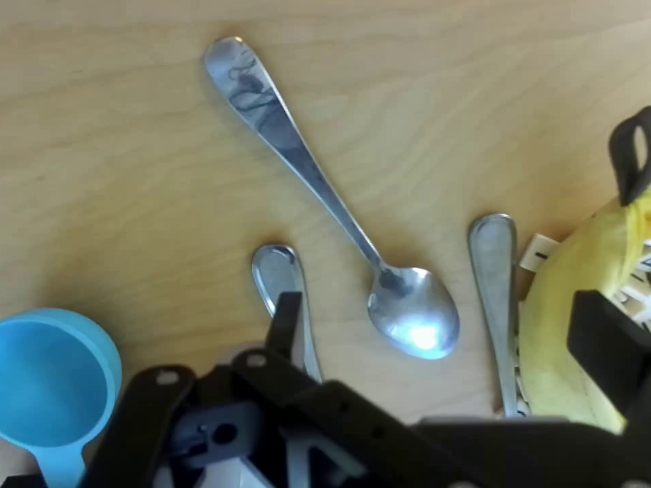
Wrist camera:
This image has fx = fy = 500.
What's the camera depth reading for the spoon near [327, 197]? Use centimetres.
24.7
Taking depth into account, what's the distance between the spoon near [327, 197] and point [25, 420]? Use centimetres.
19.7
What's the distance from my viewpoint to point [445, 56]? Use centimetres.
22.9
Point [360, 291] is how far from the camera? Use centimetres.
26.6
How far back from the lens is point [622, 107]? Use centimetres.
23.4
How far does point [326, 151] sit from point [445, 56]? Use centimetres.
7.1
